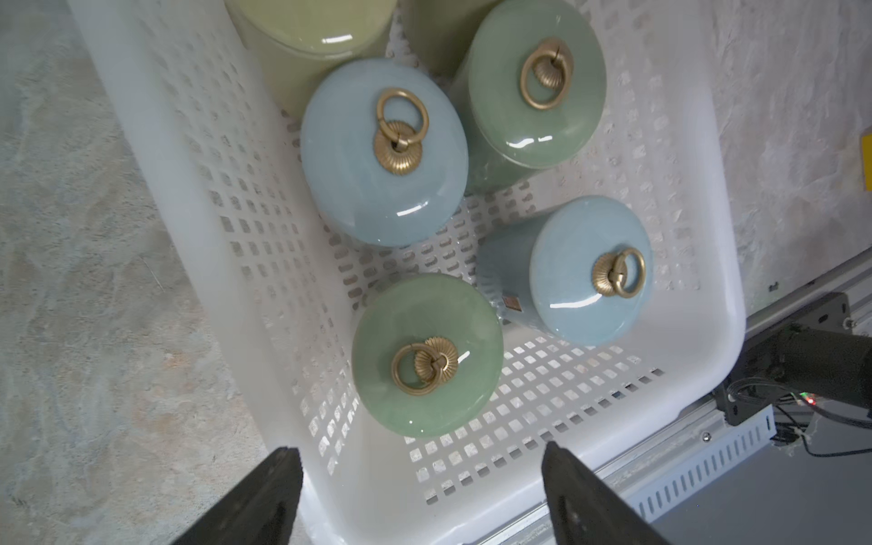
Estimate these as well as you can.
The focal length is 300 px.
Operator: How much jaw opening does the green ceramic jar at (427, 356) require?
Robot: Looks like 3 inches.
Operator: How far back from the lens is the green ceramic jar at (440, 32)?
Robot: That's 7 inches.
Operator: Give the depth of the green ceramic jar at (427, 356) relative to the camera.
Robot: The green ceramic jar at (427, 356) sits about 6 inches away.
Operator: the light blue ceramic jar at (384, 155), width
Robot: 3 inches wide.
